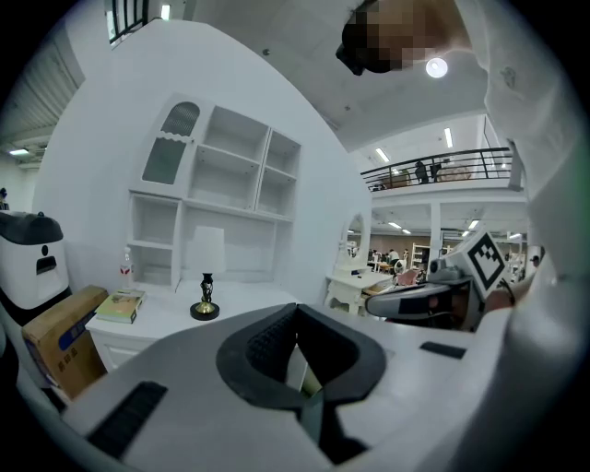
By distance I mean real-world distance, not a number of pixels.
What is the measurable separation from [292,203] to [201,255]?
707mm

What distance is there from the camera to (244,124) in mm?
811

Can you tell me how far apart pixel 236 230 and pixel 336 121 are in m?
5.478

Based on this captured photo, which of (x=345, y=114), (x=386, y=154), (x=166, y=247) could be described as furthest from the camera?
(x=386, y=154)

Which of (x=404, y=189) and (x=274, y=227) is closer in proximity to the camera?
(x=274, y=227)

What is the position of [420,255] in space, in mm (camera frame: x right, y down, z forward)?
(6071, 961, 5364)

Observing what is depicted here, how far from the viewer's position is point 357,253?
1931 millimetres

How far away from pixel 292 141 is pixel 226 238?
0.896m

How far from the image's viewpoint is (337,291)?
1455 millimetres

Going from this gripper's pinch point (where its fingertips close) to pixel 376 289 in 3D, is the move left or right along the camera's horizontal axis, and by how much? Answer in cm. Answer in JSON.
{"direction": "right", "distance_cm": 87.6}

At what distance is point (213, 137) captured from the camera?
32.68 inches

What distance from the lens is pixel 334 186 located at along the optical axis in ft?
5.102

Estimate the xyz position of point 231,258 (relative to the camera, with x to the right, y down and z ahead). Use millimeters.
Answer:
(-475, 170, 986)

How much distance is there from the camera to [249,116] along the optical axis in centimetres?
74.5

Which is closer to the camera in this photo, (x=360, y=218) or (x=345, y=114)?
(x=360, y=218)

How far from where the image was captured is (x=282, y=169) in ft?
3.885

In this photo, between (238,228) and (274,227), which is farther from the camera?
(274,227)

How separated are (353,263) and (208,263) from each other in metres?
1.772

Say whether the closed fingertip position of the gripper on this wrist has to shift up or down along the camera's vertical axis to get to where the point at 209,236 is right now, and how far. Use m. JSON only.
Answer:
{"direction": "up", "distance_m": 0.052}

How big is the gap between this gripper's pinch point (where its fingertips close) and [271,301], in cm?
76.1

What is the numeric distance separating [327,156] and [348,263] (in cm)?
135.8

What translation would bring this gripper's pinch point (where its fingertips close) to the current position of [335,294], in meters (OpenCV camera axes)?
(0.445, 0.613, 1.371)

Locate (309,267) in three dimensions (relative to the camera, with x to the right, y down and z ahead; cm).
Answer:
(14.4, 32.6, 139.6)

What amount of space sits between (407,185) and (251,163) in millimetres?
4351

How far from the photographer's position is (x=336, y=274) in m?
1.632

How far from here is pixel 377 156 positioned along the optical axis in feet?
16.271

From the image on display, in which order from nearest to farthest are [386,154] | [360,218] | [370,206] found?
1. [360,218]
2. [370,206]
3. [386,154]
